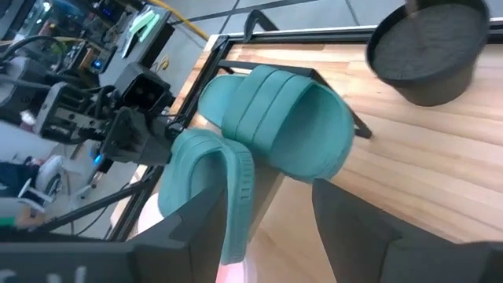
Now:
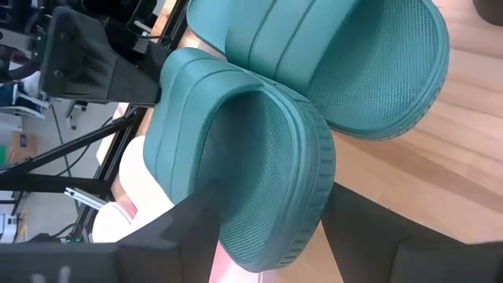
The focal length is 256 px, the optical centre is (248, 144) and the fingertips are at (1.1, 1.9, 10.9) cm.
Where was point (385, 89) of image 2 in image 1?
[318, 148]
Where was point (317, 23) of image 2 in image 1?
[275, 113]
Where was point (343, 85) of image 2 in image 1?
[295, 149]
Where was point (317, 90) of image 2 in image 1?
[279, 152]
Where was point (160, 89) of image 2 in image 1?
[171, 154]
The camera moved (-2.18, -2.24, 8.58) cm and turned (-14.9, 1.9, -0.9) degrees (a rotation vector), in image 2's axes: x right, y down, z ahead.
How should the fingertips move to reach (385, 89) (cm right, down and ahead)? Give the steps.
Match in image 1: (318, 148)
Lens distortion: small
With the camera's turn undone = (318, 148) rotated by (14.9, -1.9, 0.9) degrees = (311, 81)
Disparity in x = 311 - 385 = -74 px
Pixels from centre = 311 - 248 = 63 px
Depth = (focal length × move right - pixels from centre × move ahead) / disparity = (256 × (-2.18) - 63 × 8.58) / (-74) = (-558.08 - 540.54) / (-74) = -1098.62 / (-74) = 14.8 cm
Right of the camera = (x - centre x) × depth / focal length = (385 - 248) × 14.8 / 256 = 7.9 cm
Down from the camera = (y - centre y) × depth / focal length = (89 - 144) × 14.8 / 256 = -3.2 cm
Offset = (right, down, depth) - fingertips = (7.9, -3.2, 14.8) - (1.1, 1.9, 10.9) = (6.8, -5.1, 3.9) cm
Between the fingers? no
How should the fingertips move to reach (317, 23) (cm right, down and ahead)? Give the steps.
Match in image 1: (275, 113)
Lens distortion: small
With the camera's turn undone = (275, 113) rotated by (14.9, -1.9, 0.9) degrees = (269, 42)
Disparity in x = 269 - 317 = -48 px
Pixels from centre = 269 - 248 = 21 px
Depth = (focal length × move right - pixels from centre × move ahead) / disparity = (256 × (-2.18) - 21 × 8.58) / (-48) = (-558.08 - 180.18) / (-48) = -738.26 / (-48) = 15.4 cm
Right of the camera = (x - centre x) × depth / focal length = (317 - 248) × 15.4 / 256 = 4.2 cm
Down from the camera = (y - centre y) × depth / focal length = (23 - 144) × 15.4 / 256 = -7.3 cm
Offset = (right, down, depth) - fingertips = (4.2, -7.3, 15.4) - (1.1, 1.9, 10.9) = (3.1, -9.2, 4.5) cm
Between the fingers? no
